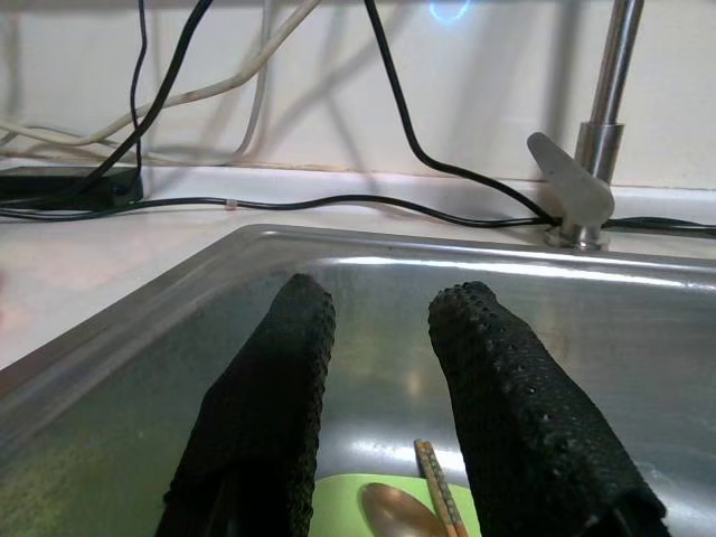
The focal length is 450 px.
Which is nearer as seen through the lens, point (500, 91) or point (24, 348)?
point (24, 348)

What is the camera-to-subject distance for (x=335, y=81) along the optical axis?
1.300 ft

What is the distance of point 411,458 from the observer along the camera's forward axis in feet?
1.14

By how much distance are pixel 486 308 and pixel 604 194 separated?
0.789ft

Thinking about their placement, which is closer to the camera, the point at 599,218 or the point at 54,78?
the point at 599,218

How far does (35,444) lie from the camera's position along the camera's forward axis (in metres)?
0.16

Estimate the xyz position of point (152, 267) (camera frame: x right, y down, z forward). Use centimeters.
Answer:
(-13.7, 0.2, 30.2)

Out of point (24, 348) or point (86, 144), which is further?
point (86, 144)

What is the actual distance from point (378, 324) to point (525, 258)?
0.12 meters

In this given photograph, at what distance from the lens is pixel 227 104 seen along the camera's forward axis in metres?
0.42

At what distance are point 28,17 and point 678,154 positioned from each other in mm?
596

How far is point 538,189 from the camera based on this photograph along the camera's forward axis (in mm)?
379

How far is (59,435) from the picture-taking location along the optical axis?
6.80 inches

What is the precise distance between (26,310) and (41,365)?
0.07 meters

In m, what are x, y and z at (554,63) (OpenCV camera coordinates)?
(0.157, -0.160, 0.354)

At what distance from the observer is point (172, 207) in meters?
0.43

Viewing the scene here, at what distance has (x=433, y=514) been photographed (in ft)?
1.01

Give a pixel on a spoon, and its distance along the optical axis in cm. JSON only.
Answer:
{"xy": [389, 510], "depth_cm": 31.0}
